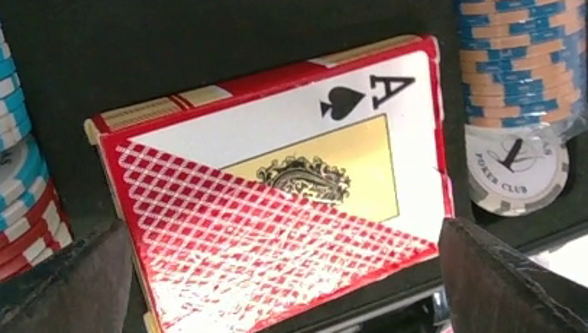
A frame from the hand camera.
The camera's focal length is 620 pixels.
Okay, how far behind the spot at pixel (63, 68) does the spot at pixel (315, 332) sit?
Answer:
Roughly 4.6 cm.
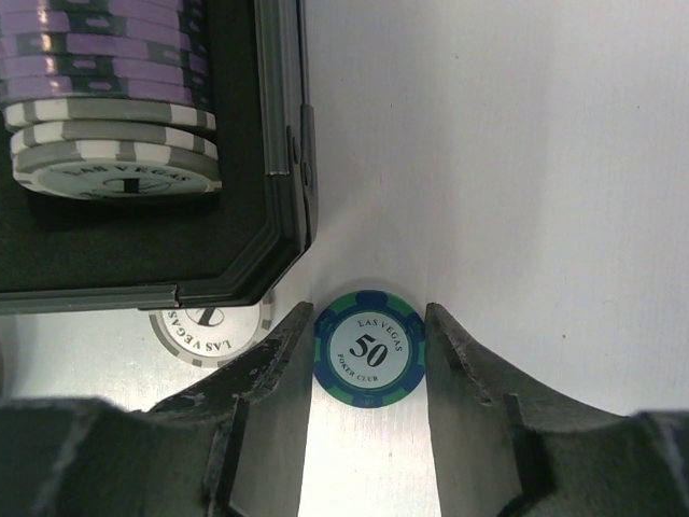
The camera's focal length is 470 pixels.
Okay, how far behind the spot at pixel (218, 185) does the spot at pixel (444, 301) sit?
Answer:
Roughly 4.8 cm.
